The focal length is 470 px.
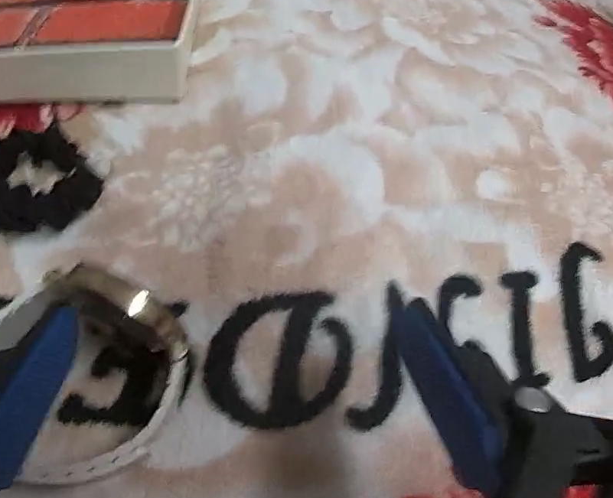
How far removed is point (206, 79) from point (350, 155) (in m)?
0.095

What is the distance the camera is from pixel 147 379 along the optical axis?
14.1 cm

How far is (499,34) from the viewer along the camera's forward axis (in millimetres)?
307

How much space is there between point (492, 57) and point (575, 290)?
0.585ft

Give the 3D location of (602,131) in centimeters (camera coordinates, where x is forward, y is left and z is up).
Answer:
(24.7, -18.9, 6.3)

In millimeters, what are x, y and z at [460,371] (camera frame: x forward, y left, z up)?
(88, -31, -25)

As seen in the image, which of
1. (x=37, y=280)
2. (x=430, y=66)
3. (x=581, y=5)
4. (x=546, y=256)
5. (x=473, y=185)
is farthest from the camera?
(x=581, y=5)

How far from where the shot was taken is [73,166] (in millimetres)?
184

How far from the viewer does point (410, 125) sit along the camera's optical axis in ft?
0.741

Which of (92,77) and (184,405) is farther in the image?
(92,77)

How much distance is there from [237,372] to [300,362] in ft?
0.065

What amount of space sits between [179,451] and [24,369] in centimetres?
6.4

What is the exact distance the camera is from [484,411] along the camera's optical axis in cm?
7.7

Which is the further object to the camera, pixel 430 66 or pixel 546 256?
pixel 430 66

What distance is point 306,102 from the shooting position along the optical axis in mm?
228

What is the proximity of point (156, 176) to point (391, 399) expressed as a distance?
0.438 ft

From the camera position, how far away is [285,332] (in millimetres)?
154

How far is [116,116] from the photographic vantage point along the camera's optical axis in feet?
0.725

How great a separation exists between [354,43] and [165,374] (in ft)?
0.725

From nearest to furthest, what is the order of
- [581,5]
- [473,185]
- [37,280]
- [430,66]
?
[37,280] < [473,185] < [430,66] < [581,5]

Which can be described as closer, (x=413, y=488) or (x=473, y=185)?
(x=413, y=488)

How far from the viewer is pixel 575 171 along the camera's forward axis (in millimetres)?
220

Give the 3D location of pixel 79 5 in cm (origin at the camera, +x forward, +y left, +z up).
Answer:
(28.6, 16.7, 17.8)
